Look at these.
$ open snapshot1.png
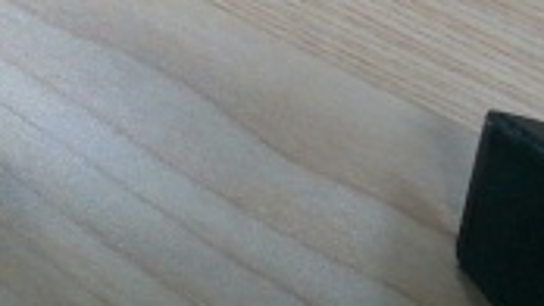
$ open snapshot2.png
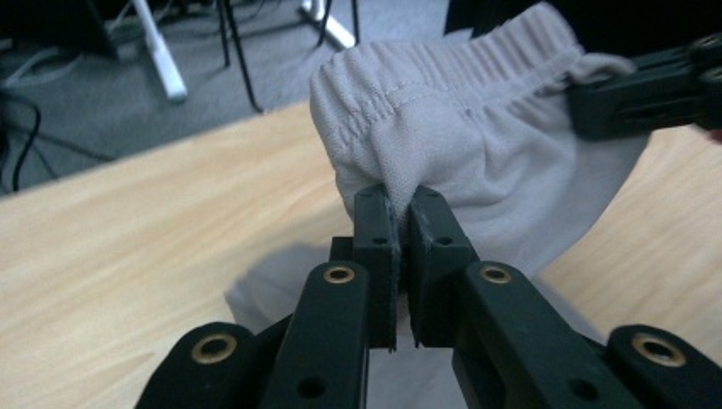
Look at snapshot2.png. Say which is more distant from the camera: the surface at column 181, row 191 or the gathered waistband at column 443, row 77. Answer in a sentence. Comparing the surface at column 181, row 191 with the gathered waistband at column 443, row 77, the object at greater depth is the surface at column 181, row 191.
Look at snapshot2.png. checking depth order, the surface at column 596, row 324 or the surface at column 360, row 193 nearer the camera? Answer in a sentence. When the surface at column 596, row 324 and the surface at column 360, row 193 are compared by distance to the camera, the closer is the surface at column 360, row 193.
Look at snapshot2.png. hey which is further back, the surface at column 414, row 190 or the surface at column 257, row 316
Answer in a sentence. From the camera's viewpoint, the farther of the surface at column 414, row 190 and the surface at column 257, row 316 is the surface at column 257, row 316.
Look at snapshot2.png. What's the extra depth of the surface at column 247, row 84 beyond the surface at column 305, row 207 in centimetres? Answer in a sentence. From the camera, the surface at column 247, row 84 is more distant than the surface at column 305, row 207 by 94.5 centimetres.
